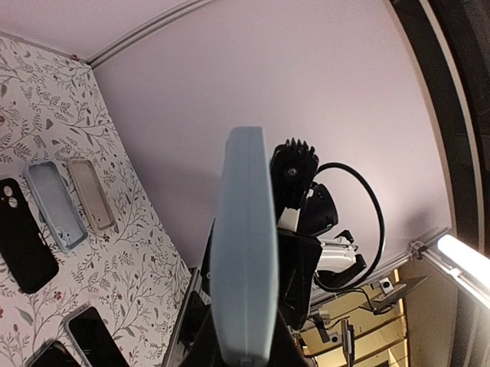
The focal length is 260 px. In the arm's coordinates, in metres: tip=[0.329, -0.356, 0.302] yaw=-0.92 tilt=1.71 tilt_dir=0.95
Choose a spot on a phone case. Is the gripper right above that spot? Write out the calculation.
Phone case: at (44, 181)
Where the gripper would land: left of the picture
Offset right in the picture ≈ -0.155 m (measured parallel to the ground, though from here the point appears right of the landing spot)
Offset up in the picture ≈ 0.250 m
Picture right, in the arm's axes = (cos(yaw), sin(yaw)) = (cos(-0.92), sin(-0.92)) = (0.606, -0.796)
Picture up, in the arm's axes = (-sin(yaw), cos(yaw)) = (0.796, 0.606)
Move = offset right × picture right + offset up × picture up = -0.155 × (0.606, -0.796) + 0.250 × (0.796, 0.606) = (0.105, 0.275) m
Goal = tip + move = (0.329, -0.356) + (0.105, 0.275) = (0.434, -0.081) m
Distance to move = √(0.105² + 0.275²) = 0.294 m
Lined up (within 0.02 m)? 0.294 ≥ 0.02, so no
